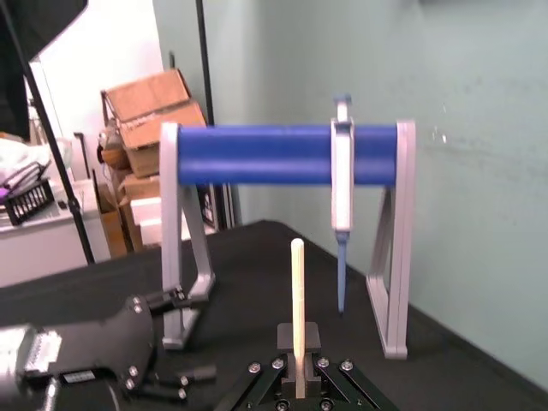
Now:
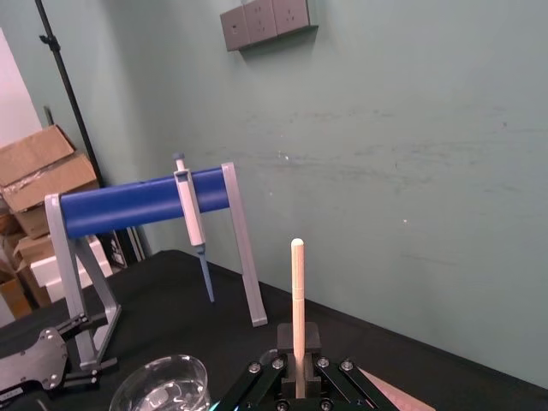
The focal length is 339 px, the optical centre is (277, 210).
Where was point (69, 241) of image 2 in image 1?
[179, 185]
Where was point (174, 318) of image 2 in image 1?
[276, 309]
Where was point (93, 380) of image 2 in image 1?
[182, 394]
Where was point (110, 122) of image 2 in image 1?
[229, 72]
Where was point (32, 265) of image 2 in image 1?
[132, 203]
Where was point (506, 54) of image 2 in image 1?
out of view
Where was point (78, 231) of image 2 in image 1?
[191, 176]
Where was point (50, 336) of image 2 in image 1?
[137, 309]
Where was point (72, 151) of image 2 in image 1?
[187, 98]
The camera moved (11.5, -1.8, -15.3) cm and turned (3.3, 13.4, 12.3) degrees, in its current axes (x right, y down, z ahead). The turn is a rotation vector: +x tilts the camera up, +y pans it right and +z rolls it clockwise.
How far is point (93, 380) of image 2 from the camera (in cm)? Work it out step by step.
Match in image 1: (182, 394)
Lens distortion: small
Corrected for the turn = (182, 394) rotated by (-3.3, -13.4, -12.3) degrees = (135, 465)
Disparity in y = 465 - 380 = 85 px
Pixels from centre = 465 - 210 = 255 px
Depth = (focal length * move down - pixels from centre * move ahead) / disparity = (339 * (-1.8) - 255 * (-15.3)) / 85 = (-610.2 - (-3901.5)) / 85 = 3291.3 / 85 = 38.7 cm
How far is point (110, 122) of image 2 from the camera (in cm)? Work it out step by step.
Match in image 1: (229, 72)
Lens distortion: small
Corrected for the turn = (229, 72) rotated by (-3.3, -13.4, -12.3) degrees = (118, 108)
Disparity in y = 108 - 122 = -14 px
Pixels from centre = 108 - 210 = -102 px
Depth = (focal length * move down - pixels from centre * move ahead) / disparity = (339 * (-1.8) - (-102) * (-15.3)) / (-14) = (-610.2 - 1560.6) / (-14) = -2170.8 / (-14) = 155.1 cm
